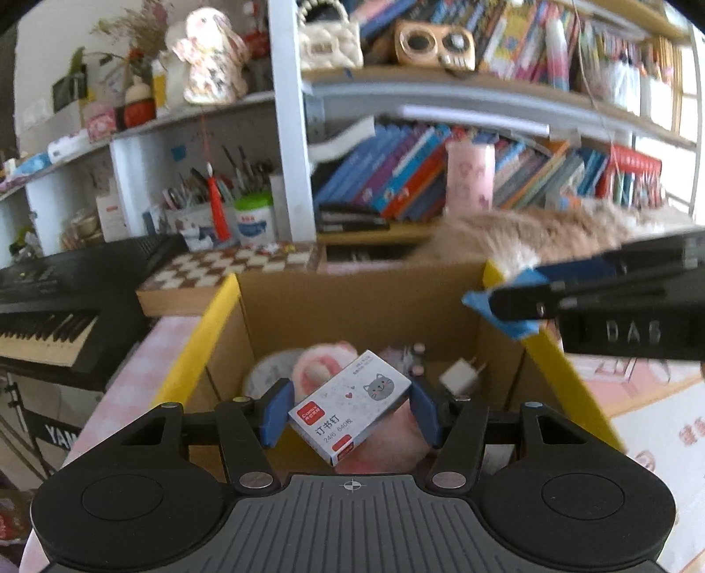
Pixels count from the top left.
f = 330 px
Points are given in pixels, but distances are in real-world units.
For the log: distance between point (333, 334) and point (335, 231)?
The segment joining point (333, 334) and point (335, 231) has a length of 29.8 centimeters.
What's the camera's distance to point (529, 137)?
The picture puts point (529, 137) at a depth of 50.8 centimeters.
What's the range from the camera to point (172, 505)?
The range from the camera to point (172, 505) is 4.7 centimeters.
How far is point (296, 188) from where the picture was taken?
In camera coordinates, point (296, 188) has a depth of 48.9 centimeters.
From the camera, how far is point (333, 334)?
Point (333, 334) is at a depth of 30.3 centimeters.
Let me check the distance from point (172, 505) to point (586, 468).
The actual distance between point (172, 505) and point (586, 468) is close to 8.7 centimeters.
